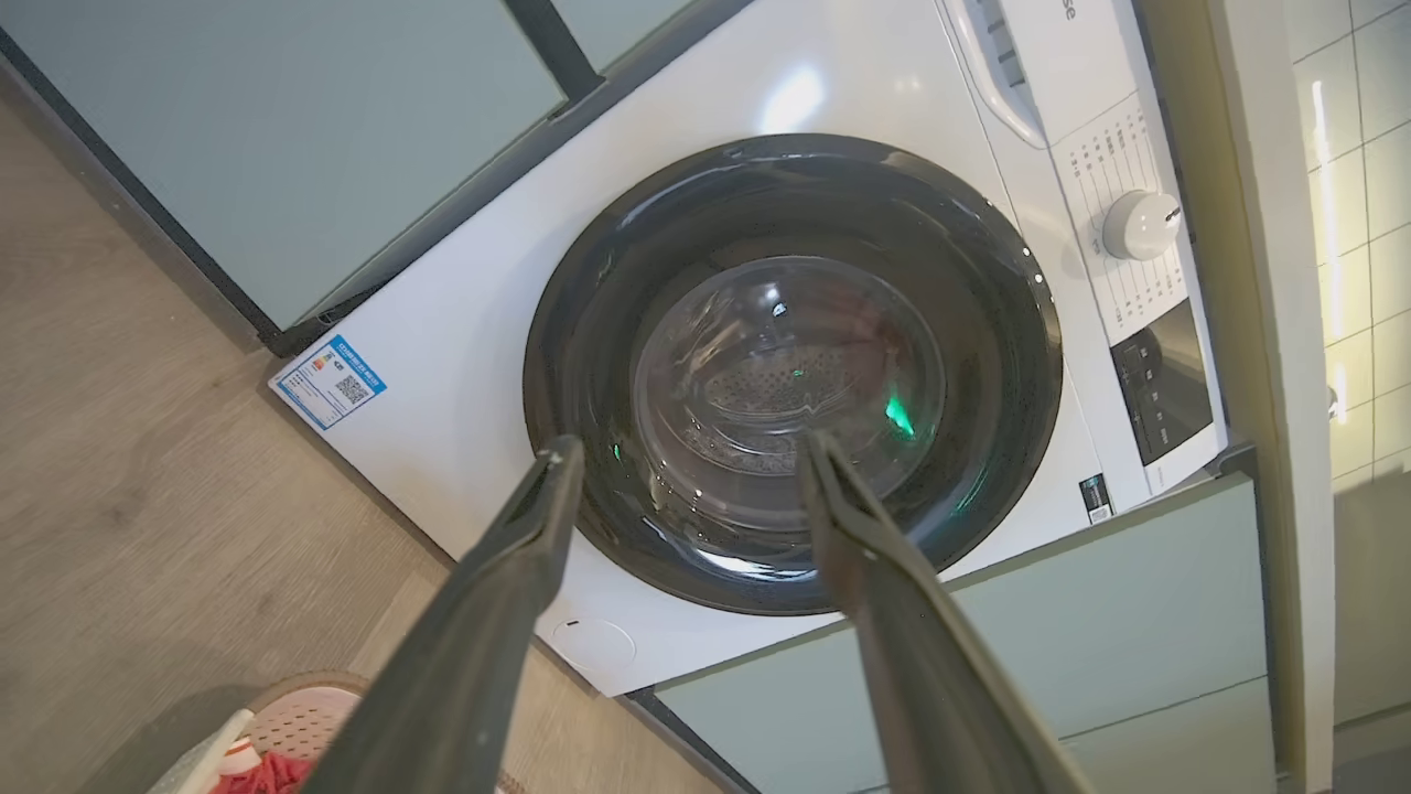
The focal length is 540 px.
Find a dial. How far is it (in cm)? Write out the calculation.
Pixel: (1140, 225)
Edge pixels: (1101, 221), (1178, 229)
Apparent span = √((1178 - 1101)² + (229 - 221)²) = 77 px
Real span ≈ 6.1 cm
Depth = focal length × real span / apparent span = 540 × 6.1 / 77 = 42.8 cm
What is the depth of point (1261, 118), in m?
0.39
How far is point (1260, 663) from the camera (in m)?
0.70
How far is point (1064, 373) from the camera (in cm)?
49.4
